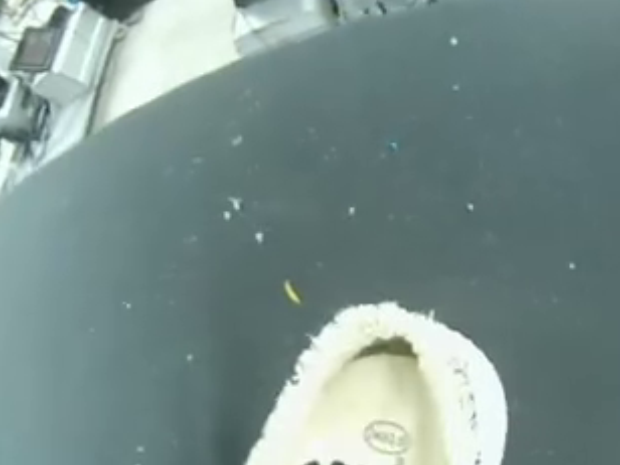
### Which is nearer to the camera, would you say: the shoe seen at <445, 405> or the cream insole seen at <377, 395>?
the shoe

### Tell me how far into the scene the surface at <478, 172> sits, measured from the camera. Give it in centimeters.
about 16.8 cm

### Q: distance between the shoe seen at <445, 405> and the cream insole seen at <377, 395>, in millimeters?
about 28 mm

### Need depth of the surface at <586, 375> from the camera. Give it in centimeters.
about 12.9 cm

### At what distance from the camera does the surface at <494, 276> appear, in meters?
about 0.155 m

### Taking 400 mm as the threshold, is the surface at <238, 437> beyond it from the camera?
no

